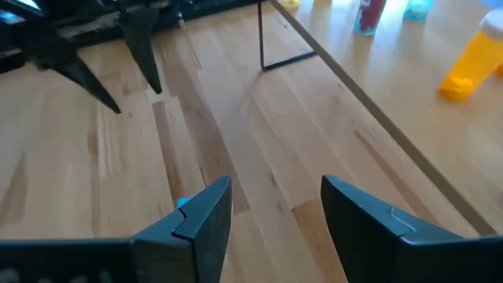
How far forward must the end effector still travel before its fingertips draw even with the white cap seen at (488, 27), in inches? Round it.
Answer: 3 inches more.
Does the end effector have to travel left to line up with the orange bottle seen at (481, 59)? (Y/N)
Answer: N
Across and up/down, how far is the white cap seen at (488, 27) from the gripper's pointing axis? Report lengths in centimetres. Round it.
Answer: The in-plane displacement from the gripper axis to the white cap seen at (488, 27) amounts to 14 centimetres right and 7 centimetres up.
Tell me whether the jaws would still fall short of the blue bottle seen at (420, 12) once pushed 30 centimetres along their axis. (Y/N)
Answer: N
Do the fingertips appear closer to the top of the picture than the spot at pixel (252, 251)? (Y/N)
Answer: Y.
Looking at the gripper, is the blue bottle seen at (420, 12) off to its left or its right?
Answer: Confirmed: right.
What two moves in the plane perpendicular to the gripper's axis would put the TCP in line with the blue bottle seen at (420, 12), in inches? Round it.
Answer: Move the gripper 6 inches right and 4 inches up.
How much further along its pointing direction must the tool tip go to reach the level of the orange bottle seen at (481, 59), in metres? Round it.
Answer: 0.09 metres or so.
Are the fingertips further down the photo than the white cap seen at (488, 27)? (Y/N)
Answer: Y.
